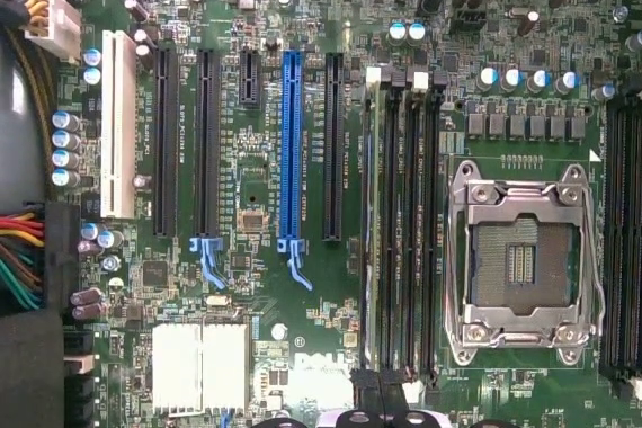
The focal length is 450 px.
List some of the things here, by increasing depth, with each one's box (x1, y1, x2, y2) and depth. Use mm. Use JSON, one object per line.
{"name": "white PCI slot", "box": [100, 30, 136, 219], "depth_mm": 202}
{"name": "cylindrical capacitor", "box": [52, 130, 81, 151], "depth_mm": 206}
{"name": "cylindrical capacitor", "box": [52, 149, 80, 170], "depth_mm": 207}
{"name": "cylindrical capacitor", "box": [51, 168, 81, 188], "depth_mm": 207}
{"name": "cylindrical capacitor", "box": [52, 110, 80, 132], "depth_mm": 208}
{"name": "black PCIe slot", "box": [194, 50, 221, 237], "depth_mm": 209}
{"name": "cylindrical capacitor", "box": [97, 230, 124, 249], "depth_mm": 209}
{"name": "blue PCIe slot", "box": [277, 51, 312, 291], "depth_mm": 211}
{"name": "cylindrical capacitor", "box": [408, 23, 426, 46], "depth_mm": 212}
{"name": "cylindrical capacitor", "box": [70, 287, 102, 306], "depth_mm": 213}
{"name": "black PCIe slot", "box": [152, 48, 179, 237], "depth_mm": 215}
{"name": "cylindrical capacitor", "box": [476, 68, 499, 92], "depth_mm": 215}
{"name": "cylindrical capacitor", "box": [500, 69, 520, 92], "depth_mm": 216}
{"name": "cylindrical capacitor", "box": [554, 72, 578, 95], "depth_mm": 217}
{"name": "black PCIe slot", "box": [322, 53, 345, 241], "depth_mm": 217}

